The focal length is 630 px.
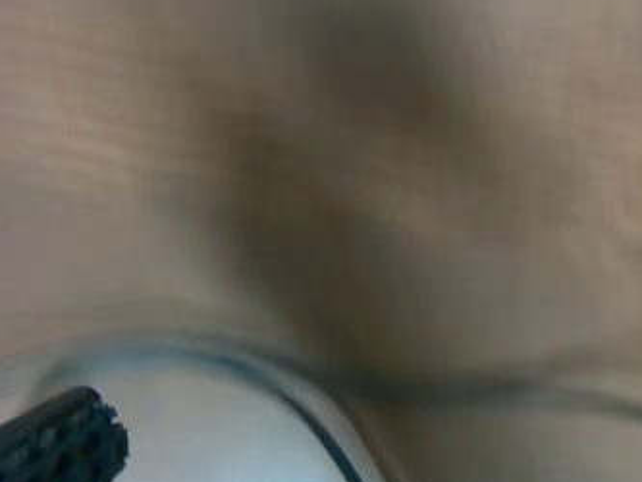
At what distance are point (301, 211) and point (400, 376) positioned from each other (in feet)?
0.262

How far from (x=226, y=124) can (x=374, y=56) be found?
0.073 m

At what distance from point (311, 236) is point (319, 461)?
0.294 ft

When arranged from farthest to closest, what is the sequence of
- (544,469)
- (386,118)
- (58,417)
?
(386,118)
(544,469)
(58,417)

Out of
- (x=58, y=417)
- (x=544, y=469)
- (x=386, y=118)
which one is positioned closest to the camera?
(x=58, y=417)

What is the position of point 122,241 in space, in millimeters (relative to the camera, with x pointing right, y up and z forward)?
(-79, 0, 269)

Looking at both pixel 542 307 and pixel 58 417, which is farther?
pixel 542 307

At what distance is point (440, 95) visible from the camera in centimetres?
27.8

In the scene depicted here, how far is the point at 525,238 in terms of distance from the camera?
26.5 centimetres

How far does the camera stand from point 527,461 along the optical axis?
248 millimetres

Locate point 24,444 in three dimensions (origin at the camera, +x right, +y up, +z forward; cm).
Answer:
(-3.6, -2.5, 8.5)

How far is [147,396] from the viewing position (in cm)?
25.7

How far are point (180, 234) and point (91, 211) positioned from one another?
0.037 m

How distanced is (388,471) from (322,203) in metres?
0.112

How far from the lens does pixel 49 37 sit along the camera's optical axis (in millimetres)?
287

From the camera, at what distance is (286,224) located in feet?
0.881

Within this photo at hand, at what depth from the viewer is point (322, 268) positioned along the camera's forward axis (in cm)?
26.5

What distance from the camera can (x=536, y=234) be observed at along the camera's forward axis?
26.5cm

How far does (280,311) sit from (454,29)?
15.1 cm

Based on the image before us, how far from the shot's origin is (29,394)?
0.849 ft

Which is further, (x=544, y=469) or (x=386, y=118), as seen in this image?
(x=386, y=118)

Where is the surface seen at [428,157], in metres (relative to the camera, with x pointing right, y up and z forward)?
(0.048, 0.037, 0.273)
